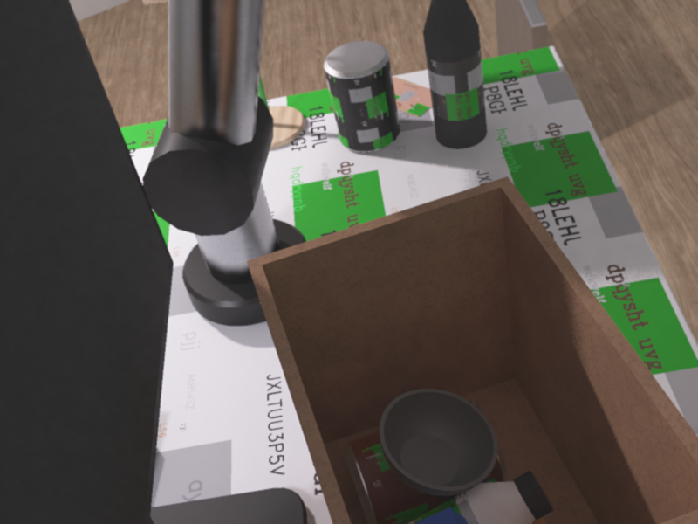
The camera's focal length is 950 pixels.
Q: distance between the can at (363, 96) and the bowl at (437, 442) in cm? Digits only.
49.2
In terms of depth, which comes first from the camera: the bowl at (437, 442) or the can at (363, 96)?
bowl
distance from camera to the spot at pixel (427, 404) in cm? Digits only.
68.0
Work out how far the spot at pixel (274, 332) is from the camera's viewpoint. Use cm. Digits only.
61.9
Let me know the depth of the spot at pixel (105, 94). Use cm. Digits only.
68.9
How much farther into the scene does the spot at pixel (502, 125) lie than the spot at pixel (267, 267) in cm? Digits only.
43.8
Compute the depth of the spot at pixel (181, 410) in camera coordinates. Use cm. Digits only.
87.4
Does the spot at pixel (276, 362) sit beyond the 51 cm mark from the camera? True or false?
true
